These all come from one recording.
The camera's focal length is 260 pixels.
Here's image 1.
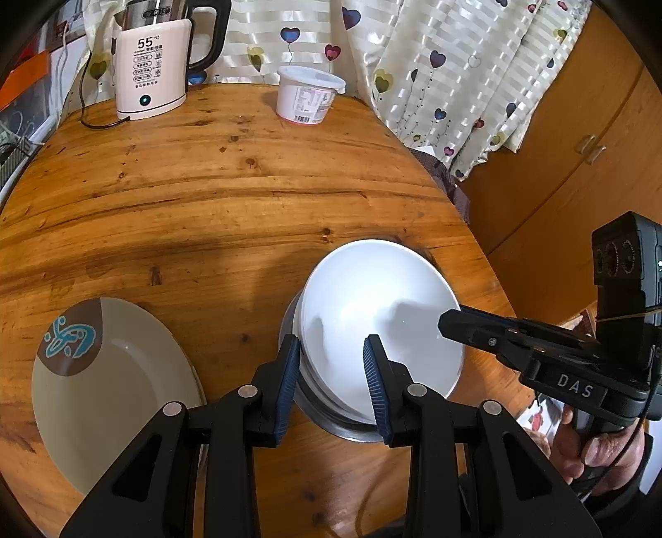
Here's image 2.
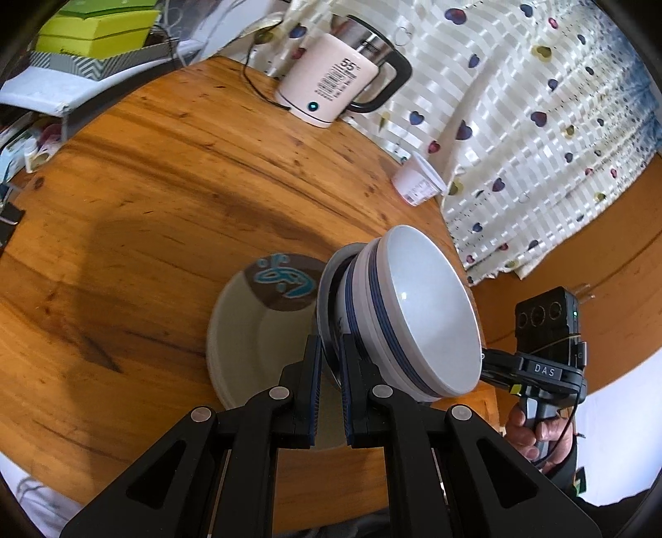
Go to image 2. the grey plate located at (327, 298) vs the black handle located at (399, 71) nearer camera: grey plate
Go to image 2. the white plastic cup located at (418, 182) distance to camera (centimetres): 50
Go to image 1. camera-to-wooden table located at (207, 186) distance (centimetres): 25
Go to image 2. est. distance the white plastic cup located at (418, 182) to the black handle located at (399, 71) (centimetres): 26
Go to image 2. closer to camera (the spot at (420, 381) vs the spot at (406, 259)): spot at (420, 381)
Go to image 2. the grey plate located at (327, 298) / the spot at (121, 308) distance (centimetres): 14
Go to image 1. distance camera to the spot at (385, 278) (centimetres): 18
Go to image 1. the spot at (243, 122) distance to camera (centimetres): 34
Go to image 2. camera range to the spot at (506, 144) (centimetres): 58
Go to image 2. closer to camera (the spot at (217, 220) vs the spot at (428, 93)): spot at (217, 220)
